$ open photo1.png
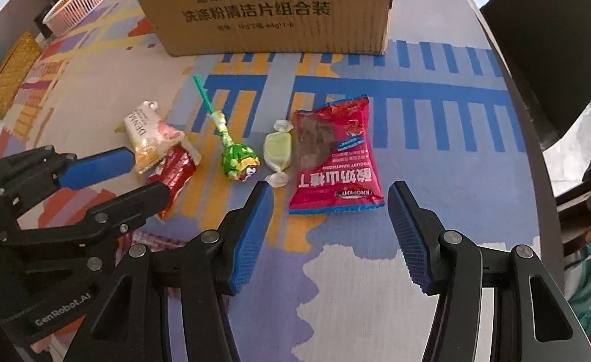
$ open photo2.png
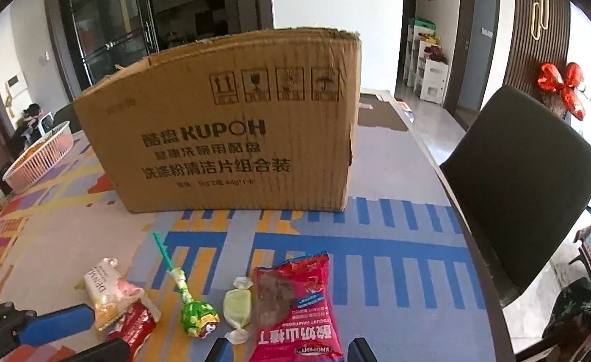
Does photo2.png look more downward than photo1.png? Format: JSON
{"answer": "no"}
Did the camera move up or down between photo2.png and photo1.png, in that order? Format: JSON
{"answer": "down"}
